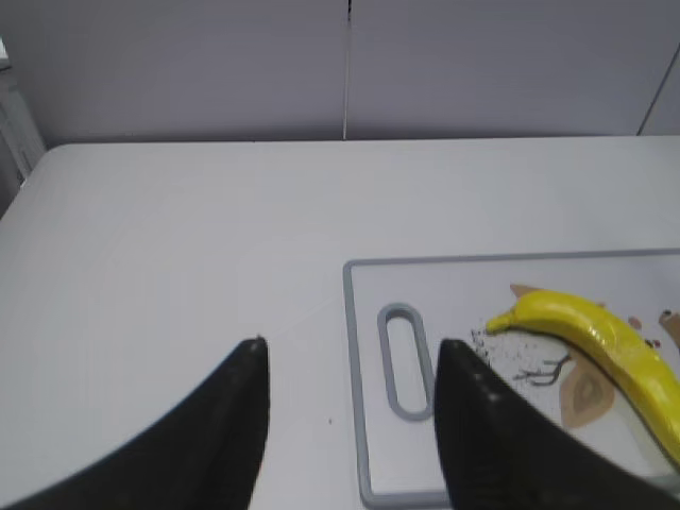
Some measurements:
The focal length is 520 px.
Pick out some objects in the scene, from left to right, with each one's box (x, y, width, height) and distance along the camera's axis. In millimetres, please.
- white cutting board: [345, 252, 335, 242], 493 mm
- yellow banana: [486, 290, 194, 174], 398 mm

